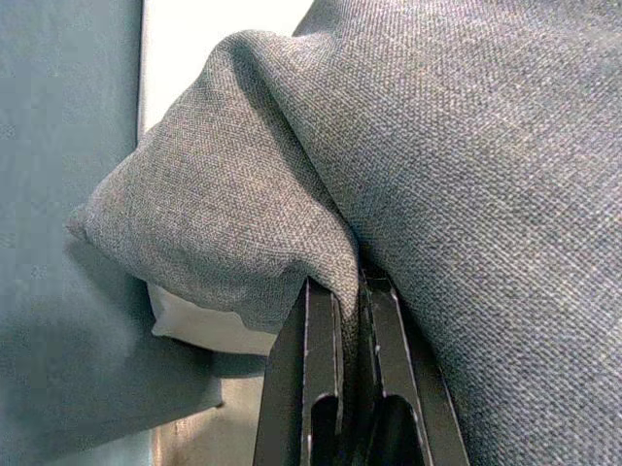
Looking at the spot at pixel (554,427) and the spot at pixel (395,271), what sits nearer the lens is the spot at pixel (554,427).
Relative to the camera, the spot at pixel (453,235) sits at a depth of 0.071 metres.
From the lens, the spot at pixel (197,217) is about 0.105 metres away.
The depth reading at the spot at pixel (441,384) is 0.068 metres.
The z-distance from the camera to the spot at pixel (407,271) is 0.079 metres.
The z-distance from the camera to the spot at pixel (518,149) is 0.071 metres.
